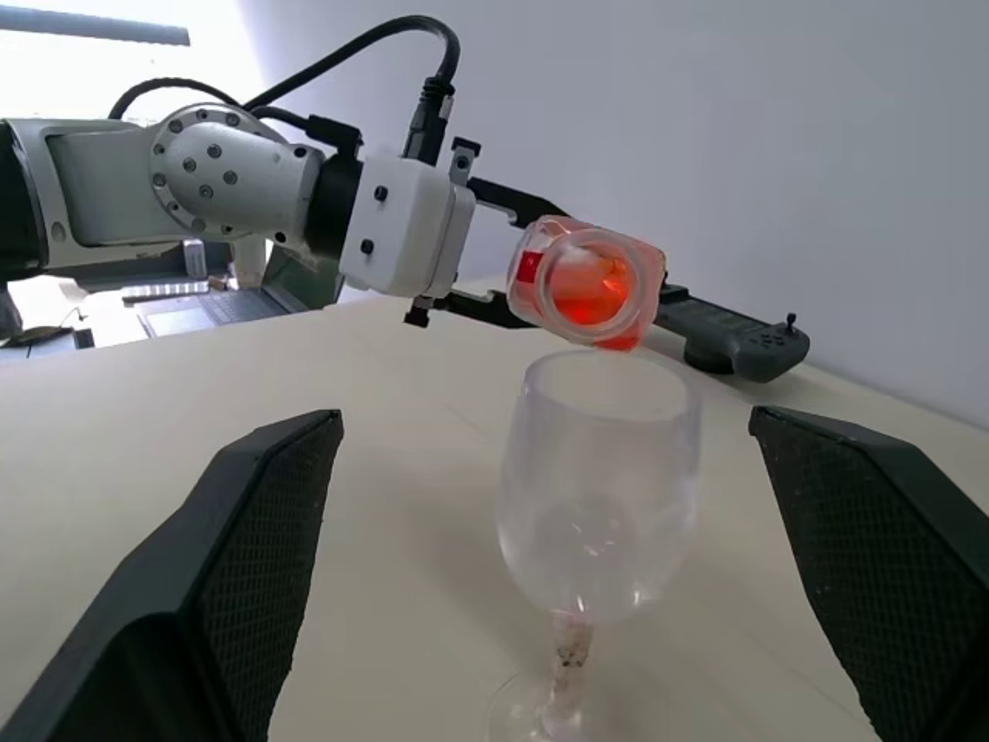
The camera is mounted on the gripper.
Prompt: need width of the bottle
Report lengths in cm.
Response: approx. 5.7 centimeters

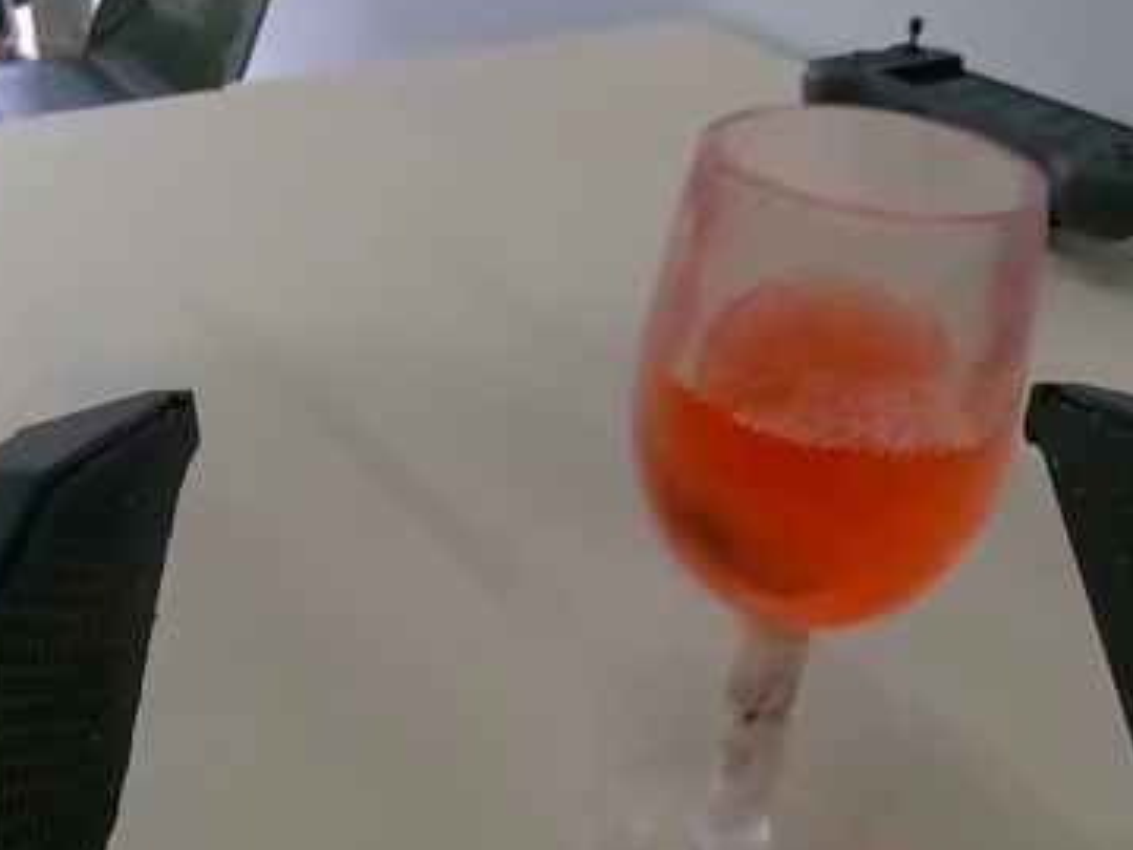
Prompt: need width of the drink seen at column 826, row 470
Report lengths in cm.
Response: approx. 5.9 centimeters

